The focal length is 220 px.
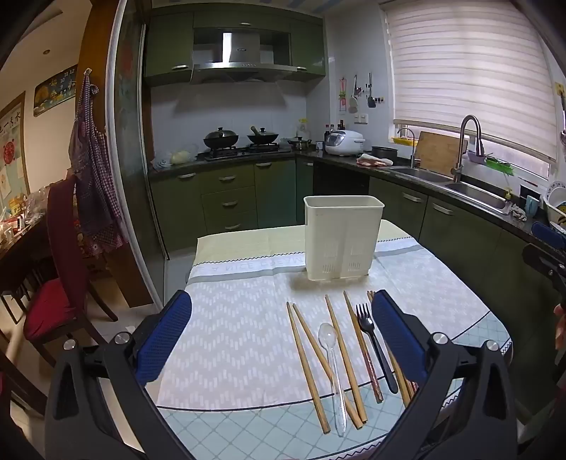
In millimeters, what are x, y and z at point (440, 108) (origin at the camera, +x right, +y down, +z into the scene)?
(1147, -888, 1053)

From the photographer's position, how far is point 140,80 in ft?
3.658

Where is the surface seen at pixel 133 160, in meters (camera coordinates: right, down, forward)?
(-0.950, -0.460, 1.114)

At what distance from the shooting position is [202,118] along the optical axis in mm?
1888

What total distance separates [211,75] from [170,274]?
1.797 m

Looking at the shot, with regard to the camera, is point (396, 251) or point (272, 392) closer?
point (272, 392)

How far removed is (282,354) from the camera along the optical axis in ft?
0.920

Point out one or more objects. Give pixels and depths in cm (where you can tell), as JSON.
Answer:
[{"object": "red chair", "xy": [60, 283]}, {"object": "clear plastic spoon", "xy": [331, 368]}, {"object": "patterned cloth", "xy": [241, 318], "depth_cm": 34.5}, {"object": "cream plastic utensil holder", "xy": [342, 238], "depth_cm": 38.6}, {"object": "black plastic fork", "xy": [375, 349], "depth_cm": 27.3}]

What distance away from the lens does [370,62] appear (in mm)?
1384

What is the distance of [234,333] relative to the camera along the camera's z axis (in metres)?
0.318

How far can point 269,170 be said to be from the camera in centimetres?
185.3

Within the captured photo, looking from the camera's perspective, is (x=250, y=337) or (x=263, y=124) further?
(x=263, y=124)

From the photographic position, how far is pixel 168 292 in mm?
1406

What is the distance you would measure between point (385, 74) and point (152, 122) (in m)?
2.193

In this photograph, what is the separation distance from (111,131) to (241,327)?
96.4 centimetres

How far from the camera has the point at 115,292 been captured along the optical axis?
1.356 m

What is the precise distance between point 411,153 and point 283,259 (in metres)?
1.485

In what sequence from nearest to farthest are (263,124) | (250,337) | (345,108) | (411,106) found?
1. (250,337)
2. (411,106)
3. (345,108)
4. (263,124)
